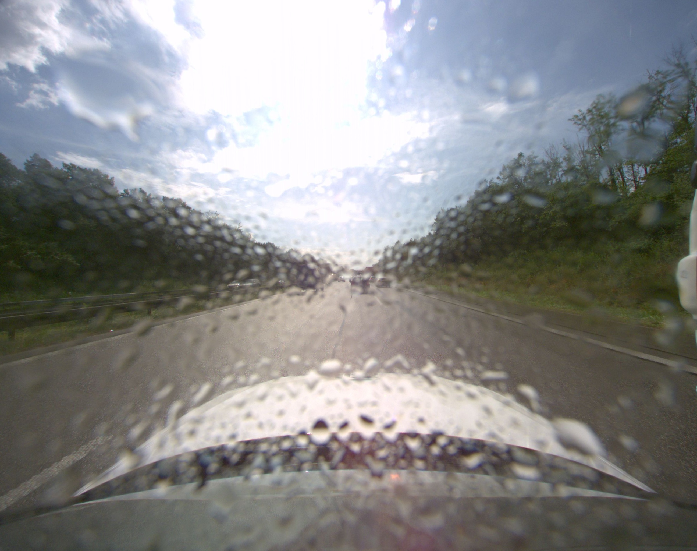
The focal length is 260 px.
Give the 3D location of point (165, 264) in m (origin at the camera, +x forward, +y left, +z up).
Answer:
(47.46, 34.18, 1.62)

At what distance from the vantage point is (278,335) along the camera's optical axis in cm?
670

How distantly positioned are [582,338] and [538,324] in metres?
1.54

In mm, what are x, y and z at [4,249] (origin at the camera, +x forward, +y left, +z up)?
(25987, 34723, 2385)

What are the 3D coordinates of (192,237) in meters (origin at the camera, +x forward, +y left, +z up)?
(58.81, 36.24, 8.06)

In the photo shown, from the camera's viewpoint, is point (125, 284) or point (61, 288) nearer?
point (61, 288)

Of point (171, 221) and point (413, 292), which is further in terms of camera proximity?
point (171, 221)

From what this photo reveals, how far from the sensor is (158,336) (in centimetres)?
678

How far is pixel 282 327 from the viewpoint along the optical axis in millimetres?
7804

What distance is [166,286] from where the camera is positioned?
44.6 m

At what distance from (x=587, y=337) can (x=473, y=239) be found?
3230 cm

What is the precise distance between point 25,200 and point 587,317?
173 feet

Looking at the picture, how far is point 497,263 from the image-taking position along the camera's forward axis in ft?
88.2

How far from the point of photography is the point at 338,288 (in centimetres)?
3265

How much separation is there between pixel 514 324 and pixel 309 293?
18.5m

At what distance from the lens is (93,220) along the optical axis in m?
37.1

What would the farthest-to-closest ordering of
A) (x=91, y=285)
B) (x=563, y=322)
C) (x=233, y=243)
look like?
(x=233, y=243)
(x=91, y=285)
(x=563, y=322)

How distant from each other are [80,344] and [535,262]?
24726 mm

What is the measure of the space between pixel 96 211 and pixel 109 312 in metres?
43.0

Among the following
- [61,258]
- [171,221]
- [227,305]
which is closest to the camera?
[227,305]

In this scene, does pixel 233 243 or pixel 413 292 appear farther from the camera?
pixel 233 243

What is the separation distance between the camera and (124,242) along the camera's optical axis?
40.7 metres

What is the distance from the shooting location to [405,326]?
7.62 m
